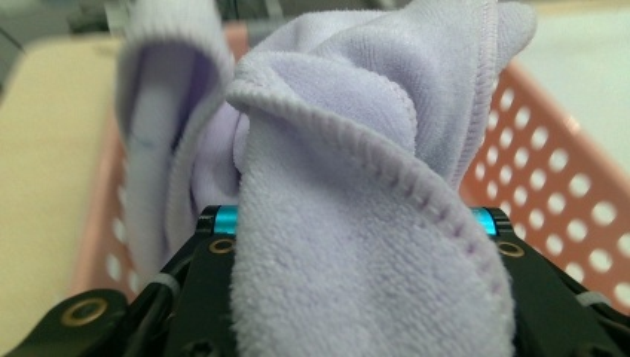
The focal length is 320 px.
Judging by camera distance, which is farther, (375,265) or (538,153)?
(538,153)

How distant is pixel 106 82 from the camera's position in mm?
301

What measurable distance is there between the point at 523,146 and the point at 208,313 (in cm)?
18.6

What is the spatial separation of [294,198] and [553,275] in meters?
0.06

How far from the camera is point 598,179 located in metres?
0.14

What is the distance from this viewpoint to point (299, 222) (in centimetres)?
6.5

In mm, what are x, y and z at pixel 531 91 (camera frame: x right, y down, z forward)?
(116, -47, 172)

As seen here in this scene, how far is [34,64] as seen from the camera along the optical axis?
31.6cm

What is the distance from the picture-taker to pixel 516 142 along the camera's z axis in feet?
0.60

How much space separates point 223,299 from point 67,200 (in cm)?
22.3

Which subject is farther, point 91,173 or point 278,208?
point 91,173

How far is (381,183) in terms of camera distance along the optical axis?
66 millimetres

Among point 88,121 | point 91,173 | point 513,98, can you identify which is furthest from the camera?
point 88,121

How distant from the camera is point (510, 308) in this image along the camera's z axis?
0.200ft

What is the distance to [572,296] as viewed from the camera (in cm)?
6.4

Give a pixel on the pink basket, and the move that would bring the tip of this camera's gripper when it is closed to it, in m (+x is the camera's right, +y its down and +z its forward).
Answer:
(549, 201), offset (0.113, 0.005, 0.054)

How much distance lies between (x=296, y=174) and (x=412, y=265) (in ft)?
0.10

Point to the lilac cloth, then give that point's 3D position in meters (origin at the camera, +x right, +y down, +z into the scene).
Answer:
(357,246), at (0.008, 0.013, 0.064)

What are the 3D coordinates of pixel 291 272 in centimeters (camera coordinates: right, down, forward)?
(-0.4, 1.8, 6.0)
